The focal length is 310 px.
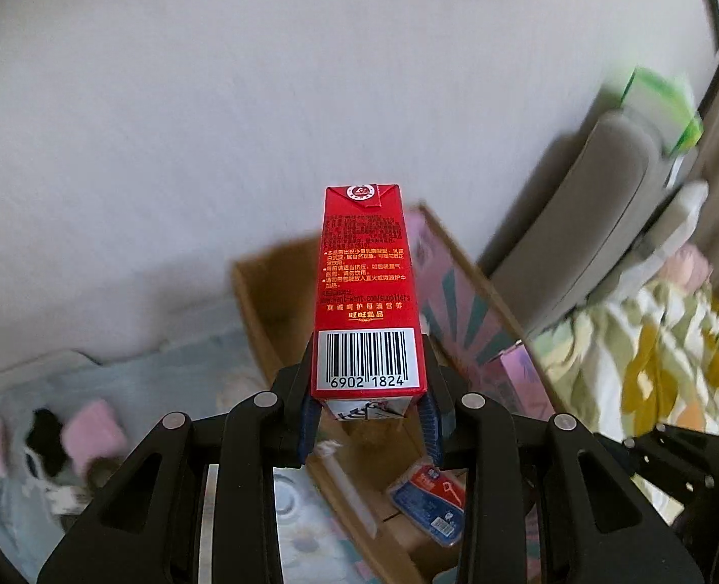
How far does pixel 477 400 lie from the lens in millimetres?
78

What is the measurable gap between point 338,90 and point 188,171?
10.3 cm

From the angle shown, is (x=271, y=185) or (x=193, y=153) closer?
(x=193, y=153)

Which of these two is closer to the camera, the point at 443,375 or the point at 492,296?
the point at 443,375

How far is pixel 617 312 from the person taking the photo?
0.432 m

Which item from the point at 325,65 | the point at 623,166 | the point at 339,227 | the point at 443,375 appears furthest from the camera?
the point at 623,166

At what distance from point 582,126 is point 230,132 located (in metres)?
0.423

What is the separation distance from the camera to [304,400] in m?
0.085

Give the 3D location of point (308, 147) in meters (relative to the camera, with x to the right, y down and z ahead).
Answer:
(-0.034, -0.094, 0.187)

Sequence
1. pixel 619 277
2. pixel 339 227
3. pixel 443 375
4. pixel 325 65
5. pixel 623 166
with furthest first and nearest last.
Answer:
pixel 619 277 → pixel 623 166 → pixel 325 65 → pixel 339 227 → pixel 443 375

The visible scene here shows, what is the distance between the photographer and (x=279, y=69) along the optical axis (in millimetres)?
134

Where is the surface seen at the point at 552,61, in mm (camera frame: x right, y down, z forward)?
(184, -217, 193)

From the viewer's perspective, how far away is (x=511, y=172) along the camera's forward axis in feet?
1.028

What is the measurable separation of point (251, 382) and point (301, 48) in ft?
0.788

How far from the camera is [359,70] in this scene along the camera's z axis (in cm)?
15.4

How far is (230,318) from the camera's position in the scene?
0.266 m

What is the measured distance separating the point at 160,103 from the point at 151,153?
3.1 centimetres

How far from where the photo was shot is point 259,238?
0.231m

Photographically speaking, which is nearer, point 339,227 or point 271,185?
point 339,227

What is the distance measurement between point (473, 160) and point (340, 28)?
19.0cm

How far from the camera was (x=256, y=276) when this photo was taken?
22.9cm

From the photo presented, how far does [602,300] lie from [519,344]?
0.416m

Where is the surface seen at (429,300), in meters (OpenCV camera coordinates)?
(0.063, 0.008, 0.280)
